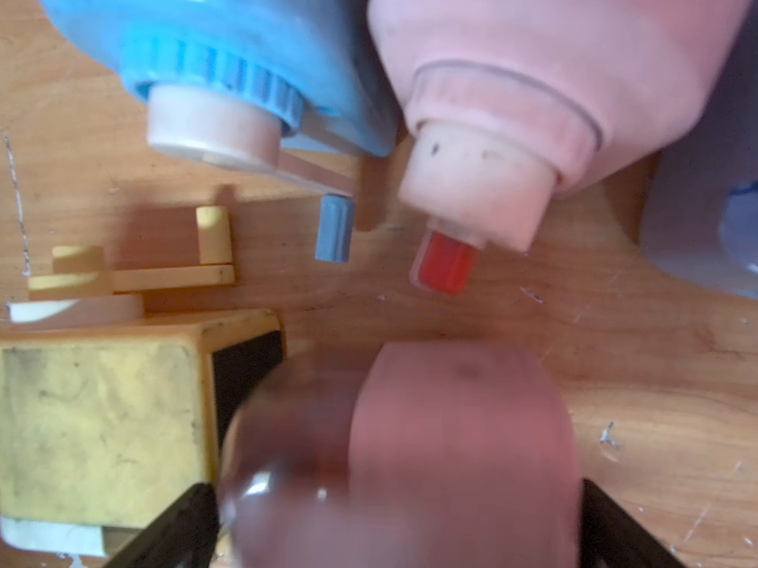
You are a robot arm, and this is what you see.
Operator: teleop check: sideways distance from claw to the yellow sharpener near 102,419? (Unit: millimetres) Reply in plain English.
Robot: The left/right displacement of the yellow sharpener near 102,419 relative to the tool tip is 77mm left.
Operator: Measure how far the yellow sharpener near 102,419 sits above or below the gripper's centerline in the wrist view. (Unit: millimetres) Reply in plain English.
Robot: For the arm to point straight at the yellow sharpener near 102,419, its up/down shift in the gripper's own frame is 14mm up.
Operator: Ignoring left-right and up-down, how far ahead of the fingers along the gripper's pointing direction is the yellow sharpener near 102,419? (Unit: millimetres) Reply in plain English.
Robot: The forward distance from the fingertips along the approach axis to the yellow sharpener near 102,419 is 12mm.
